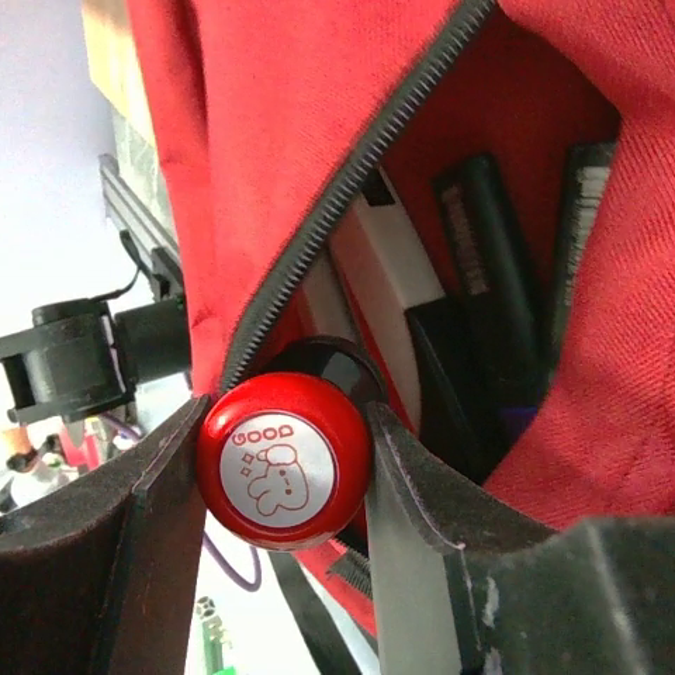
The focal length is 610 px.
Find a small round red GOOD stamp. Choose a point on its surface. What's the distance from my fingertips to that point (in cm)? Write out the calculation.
Where the fingertips would meet: at (288, 411), depth ~ 14.9 cm
Small round red GOOD stamp: at (281, 457), depth ~ 11.8 cm
Ahead = object depth - fingertip depth = 11.8 - 14.9 = -3.1 cm
Right of the fingertips ~ 0.0 cm
Down from the fingertips ~ 0.5 cm
Straight-line distance = sqrt(ahead**2 + right**2 + down**2) = sqrt((-3.1)**2 + 0.0**2 + 0.5**2) = 3.1 cm
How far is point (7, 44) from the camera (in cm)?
59.3
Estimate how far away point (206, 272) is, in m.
0.32
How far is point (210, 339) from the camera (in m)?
0.33
